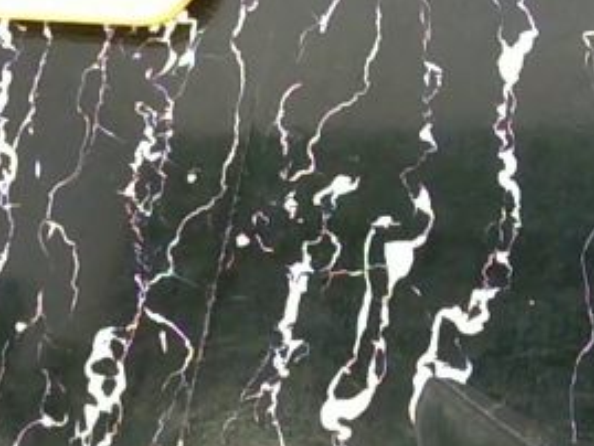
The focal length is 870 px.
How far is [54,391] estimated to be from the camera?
44.4 cm

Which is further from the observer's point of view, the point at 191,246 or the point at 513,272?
the point at 191,246

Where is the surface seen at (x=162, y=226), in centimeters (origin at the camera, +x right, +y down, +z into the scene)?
(-7.2, 0.2, 45.8)

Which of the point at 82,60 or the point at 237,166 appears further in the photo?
the point at 82,60

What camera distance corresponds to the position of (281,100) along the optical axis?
0.461 m

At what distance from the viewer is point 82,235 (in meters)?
0.472

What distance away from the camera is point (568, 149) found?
1.329 ft

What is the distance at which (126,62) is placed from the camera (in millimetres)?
504

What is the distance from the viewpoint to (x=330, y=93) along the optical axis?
453mm

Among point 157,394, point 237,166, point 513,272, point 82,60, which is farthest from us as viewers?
point 82,60

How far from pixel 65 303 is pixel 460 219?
21.1 cm

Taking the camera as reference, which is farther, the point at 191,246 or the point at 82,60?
the point at 82,60

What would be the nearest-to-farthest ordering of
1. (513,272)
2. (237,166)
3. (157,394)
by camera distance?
(513,272)
(157,394)
(237,166)

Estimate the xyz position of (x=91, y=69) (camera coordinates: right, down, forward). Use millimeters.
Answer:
(-122, -91, 510)

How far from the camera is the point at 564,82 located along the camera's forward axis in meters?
0.417

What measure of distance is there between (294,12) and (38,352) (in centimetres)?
23.0

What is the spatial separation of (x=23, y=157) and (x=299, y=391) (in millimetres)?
227

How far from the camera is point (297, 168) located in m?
0.444

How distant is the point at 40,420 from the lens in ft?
1.445

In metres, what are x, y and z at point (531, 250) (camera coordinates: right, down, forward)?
(0.101, 0.013, 0.394)

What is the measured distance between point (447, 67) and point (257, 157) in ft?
0.336

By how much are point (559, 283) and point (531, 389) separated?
4.7 centimetres

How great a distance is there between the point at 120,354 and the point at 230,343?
6.2 cm
